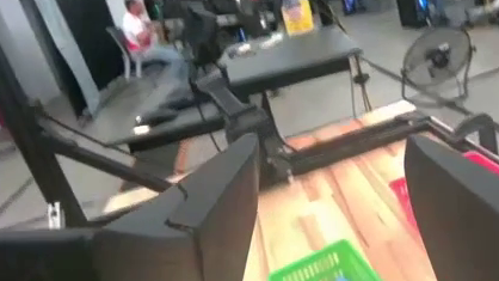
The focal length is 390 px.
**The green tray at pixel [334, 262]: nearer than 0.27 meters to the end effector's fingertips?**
No

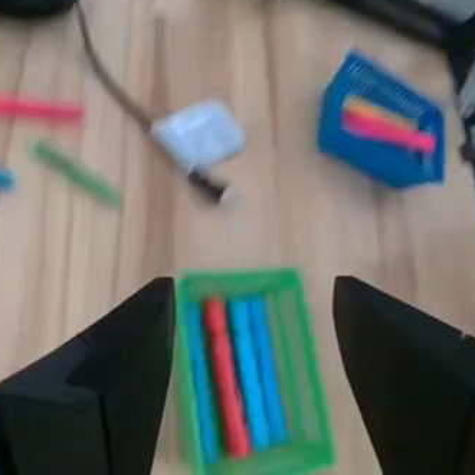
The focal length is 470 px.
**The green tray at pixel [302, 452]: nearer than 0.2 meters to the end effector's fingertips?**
No

